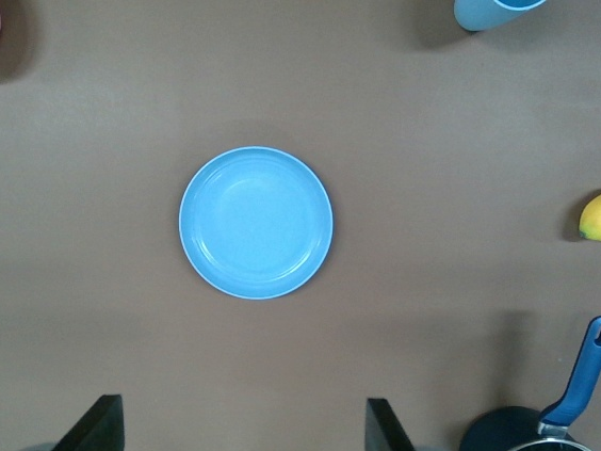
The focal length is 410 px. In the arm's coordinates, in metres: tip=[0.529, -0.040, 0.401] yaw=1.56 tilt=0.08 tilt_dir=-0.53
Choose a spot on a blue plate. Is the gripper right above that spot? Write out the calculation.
Blue plate: pixel (255, 223)
Where the gripper would land: (276, 246)
Offset right in the image ≈ -0.028 m
Offset up in the image ≈ 0.032 m
Image right, in the arm's axes = (cos(yaw), sin(yaw)) = (cos(1.56), sin(1.56)) = (0.011, 1.000)
Image up, in the arm's axes = (-sin(yaw), cos(yaw)) = (-1.000, 0.011)
Move = offset right · image right + offset up · image up = -0.028 · (0.011, 1.000) + 0.032 · (-1.000, 0.011) = (-0.032, -0.028) m
Target = tip + move = (0.529, -0.040) + (-0.032, -0.028) = (0.497, -0.068) m
Distance to move = √((-0.032)² + (-0.028)²) = 0.043 m
Lined up (within 0.02 m)? 0.043 ≥ 0.02, so no
